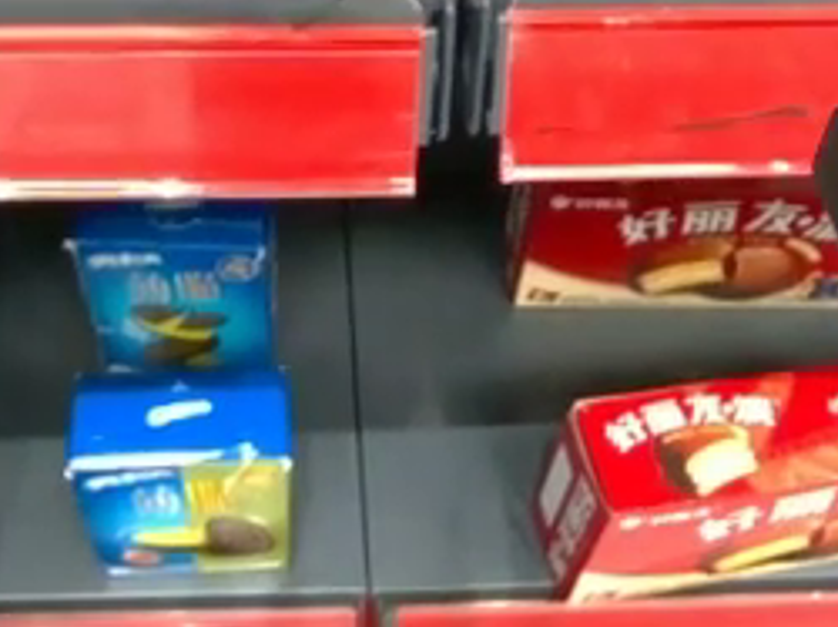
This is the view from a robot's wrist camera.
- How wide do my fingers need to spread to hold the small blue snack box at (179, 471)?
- About 9.7 cm
